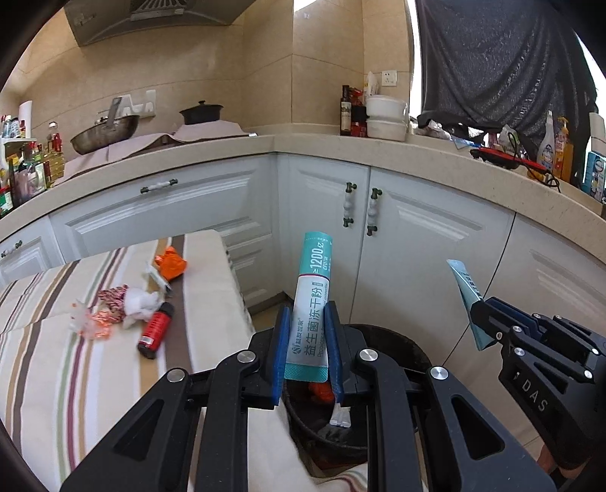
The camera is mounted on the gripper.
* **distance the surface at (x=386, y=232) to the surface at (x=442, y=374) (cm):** 49.8
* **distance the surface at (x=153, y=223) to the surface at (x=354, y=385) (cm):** 72.5
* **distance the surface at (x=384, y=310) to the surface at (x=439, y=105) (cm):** 92.5
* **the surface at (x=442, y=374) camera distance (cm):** 6.1
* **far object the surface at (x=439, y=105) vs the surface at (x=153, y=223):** surface at (x=439, y=105)
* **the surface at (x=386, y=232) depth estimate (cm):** 52.9
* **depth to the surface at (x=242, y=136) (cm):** 66.6
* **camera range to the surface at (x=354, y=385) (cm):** 6.7
